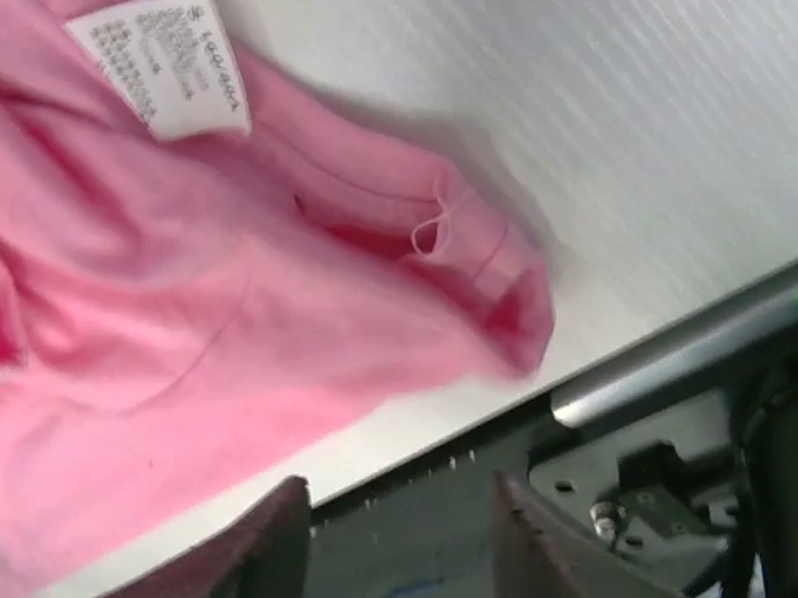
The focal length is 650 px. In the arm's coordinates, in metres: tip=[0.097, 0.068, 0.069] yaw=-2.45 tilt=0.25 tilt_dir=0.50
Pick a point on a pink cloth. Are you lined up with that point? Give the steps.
Pink cloth: pixel (131, 318)
Spot straight below the gripper: (445, 343)
Offset right in the image ≈ -0.108 m
Offset up in the image ≈ -0.019 m (measured in the arm's xy plane; from this camera angle, the point appears above the landing spot)
Image right, in the arm's axes = (cos(yaw), sin(yaw)) = (cos(-2.45), sin(-2.45)) = (-0.770, -0.638)
Image up, in the arm's axes = (-sin(yaw), cos(yaw)) = (0.638, -0.770)
Move = offset right · image right + offset up · image up = -0.108 · (-0.770, -0.638) + (-0.019) · (0.638, -0.770) = (0.071, 0.084) m
Goal = tip + move = (0.097, 0.068) + (0.071, 0.084) = (0.168, 0.152) m
Length of the move = √(0.071² + 0.084²) = 0.110 m
Lined up (within 0.02 m)? 0.110 ≥ 0.02, so no
